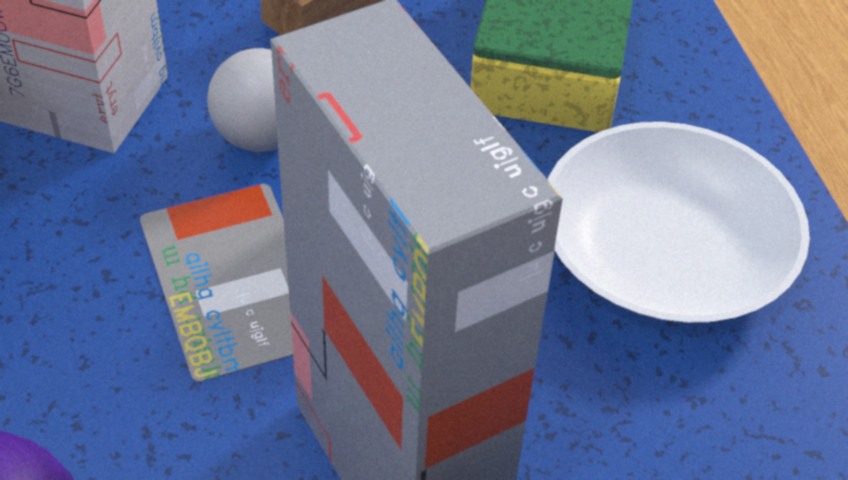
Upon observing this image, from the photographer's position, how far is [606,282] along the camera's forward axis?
51.2 centimetres

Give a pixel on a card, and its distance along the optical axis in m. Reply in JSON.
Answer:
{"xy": [224, 279], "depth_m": 0.515}

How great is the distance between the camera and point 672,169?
552 millimetres

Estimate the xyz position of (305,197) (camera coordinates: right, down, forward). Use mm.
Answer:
(-33, -12, 373)

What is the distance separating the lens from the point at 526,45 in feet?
1.812

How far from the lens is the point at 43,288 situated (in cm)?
51.0

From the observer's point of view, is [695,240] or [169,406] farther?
[695,240]

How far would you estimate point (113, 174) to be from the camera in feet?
1.804

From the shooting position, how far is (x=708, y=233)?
53.4cm

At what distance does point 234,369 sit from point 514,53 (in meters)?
0.175

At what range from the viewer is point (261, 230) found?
20.92 inches

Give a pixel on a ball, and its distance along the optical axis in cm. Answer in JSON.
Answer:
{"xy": [245, 101], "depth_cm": 53.0}

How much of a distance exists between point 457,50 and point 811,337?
206 mm

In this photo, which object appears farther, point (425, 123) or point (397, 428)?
point (397, 428)

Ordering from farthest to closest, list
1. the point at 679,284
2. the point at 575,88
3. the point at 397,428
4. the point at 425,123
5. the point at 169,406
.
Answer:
the point at 575,88 > the point at 679,284 > the point at 169,406 > the point at 397,428 > the point at 425,123

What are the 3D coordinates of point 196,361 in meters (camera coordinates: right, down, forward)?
(-0.083, 0.045, 0.489)

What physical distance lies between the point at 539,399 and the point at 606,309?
0.050m

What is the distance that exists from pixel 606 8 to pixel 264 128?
0.156 meters

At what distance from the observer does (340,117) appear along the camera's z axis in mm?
329
